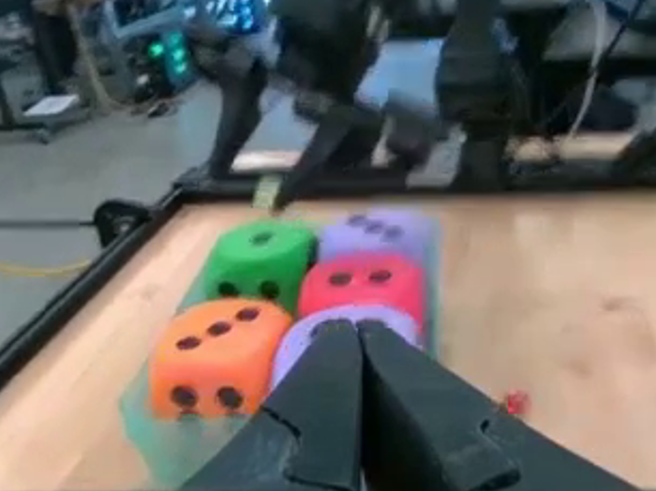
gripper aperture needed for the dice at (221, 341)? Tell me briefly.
In reality, the dice at (221, 341) is 73 mm wide.

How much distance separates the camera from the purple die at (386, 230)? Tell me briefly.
Seen from the camera, the purple die at (386, 230) lies at a depth of 533 mm.

